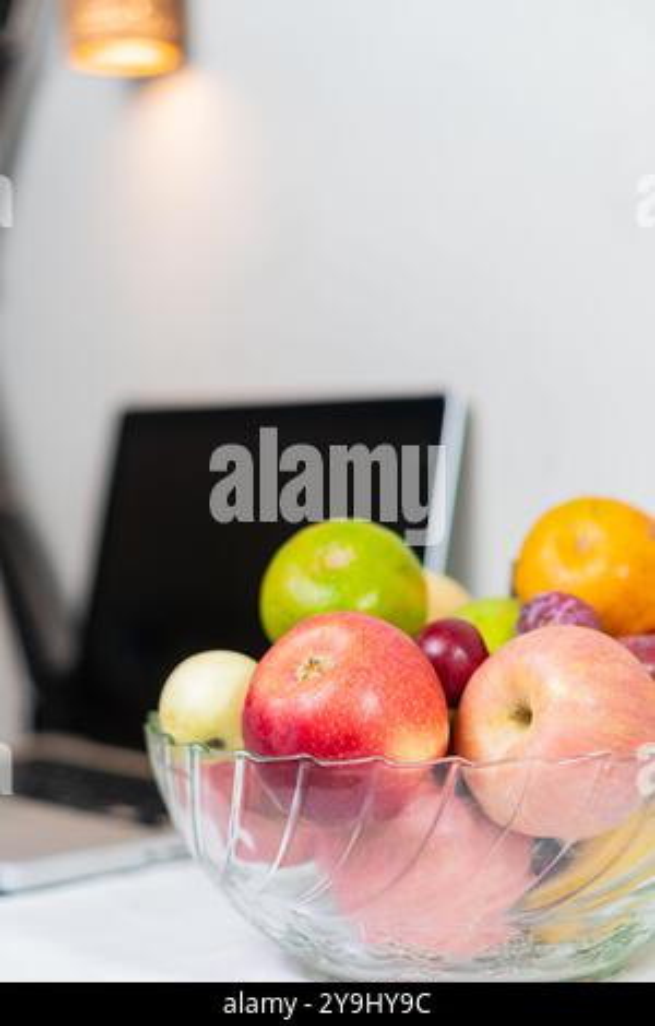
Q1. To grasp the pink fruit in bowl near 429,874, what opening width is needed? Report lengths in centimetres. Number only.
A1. 8.0

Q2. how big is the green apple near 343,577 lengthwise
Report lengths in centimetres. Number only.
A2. 6.9

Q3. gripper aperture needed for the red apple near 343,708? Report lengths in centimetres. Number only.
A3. 7.7

